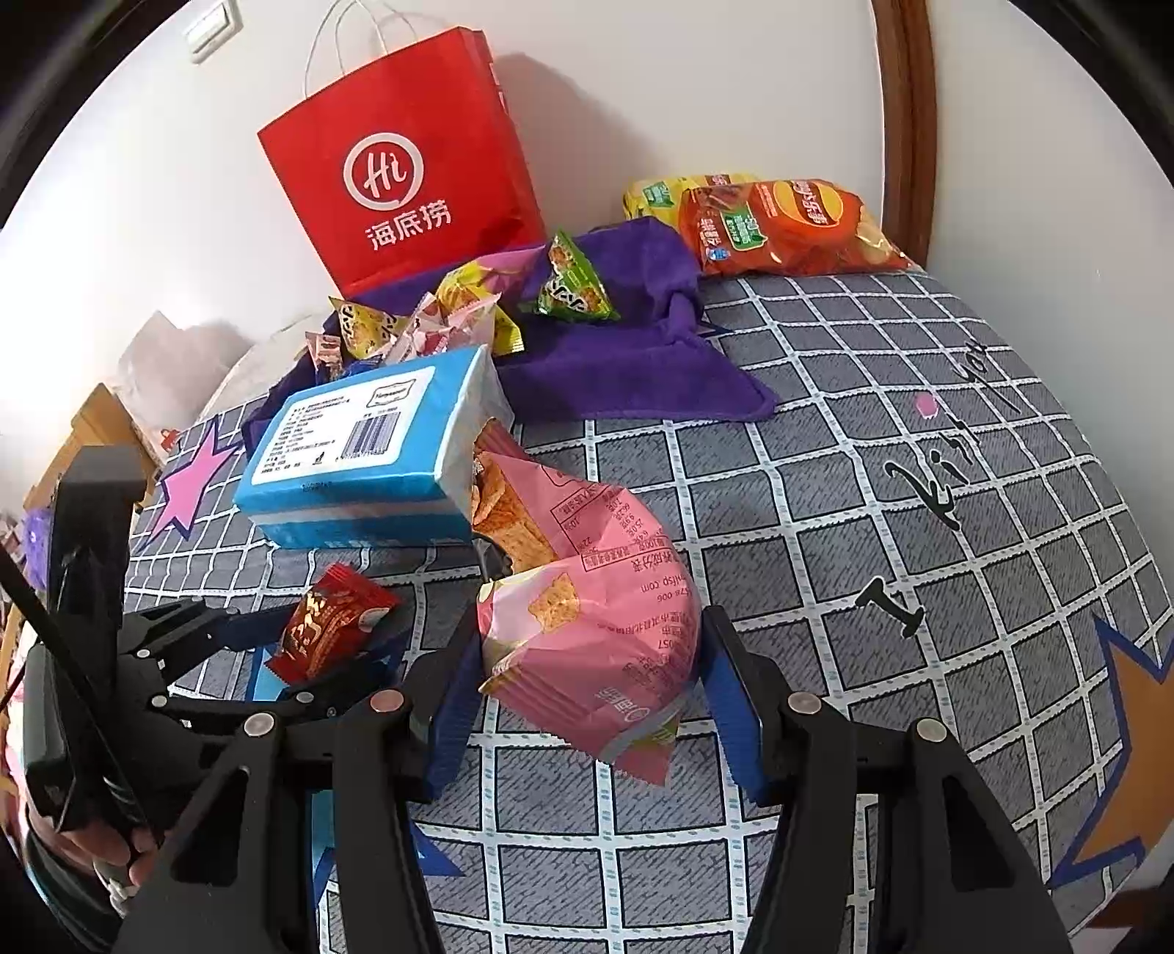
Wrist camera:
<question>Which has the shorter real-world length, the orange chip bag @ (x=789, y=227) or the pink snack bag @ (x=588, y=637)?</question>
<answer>The pink snack bag</answer>
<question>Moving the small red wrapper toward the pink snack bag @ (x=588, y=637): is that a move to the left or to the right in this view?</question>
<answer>Right</answer>
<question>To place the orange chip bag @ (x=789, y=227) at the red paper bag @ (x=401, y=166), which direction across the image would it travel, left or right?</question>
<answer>Left</answer>
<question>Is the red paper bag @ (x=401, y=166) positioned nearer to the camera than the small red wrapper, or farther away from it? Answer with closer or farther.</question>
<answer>Farther</answer>
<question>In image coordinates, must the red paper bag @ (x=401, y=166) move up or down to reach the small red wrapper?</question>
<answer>Down</answer>
